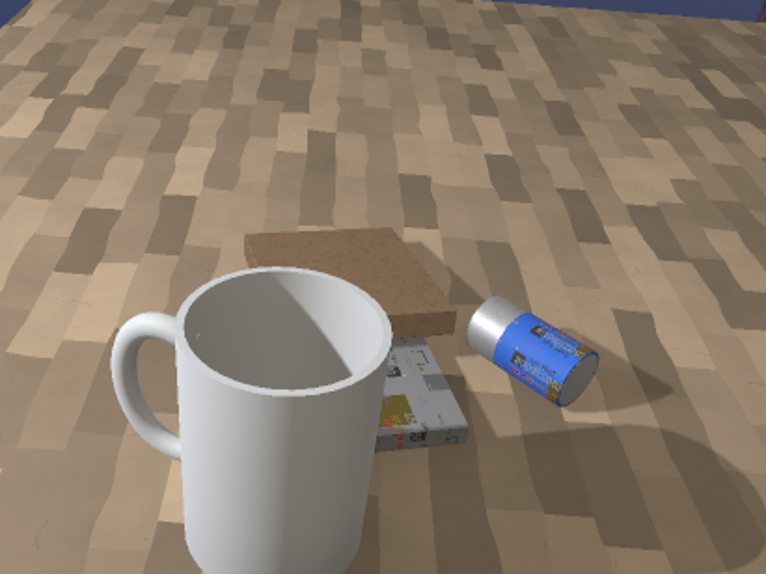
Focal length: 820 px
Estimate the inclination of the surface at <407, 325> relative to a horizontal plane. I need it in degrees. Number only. 81
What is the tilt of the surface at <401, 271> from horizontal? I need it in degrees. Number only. 8
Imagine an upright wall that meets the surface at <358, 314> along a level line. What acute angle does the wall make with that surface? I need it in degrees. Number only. 0
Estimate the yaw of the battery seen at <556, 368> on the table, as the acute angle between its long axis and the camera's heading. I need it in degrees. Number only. 49
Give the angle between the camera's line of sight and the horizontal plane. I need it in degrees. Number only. 33
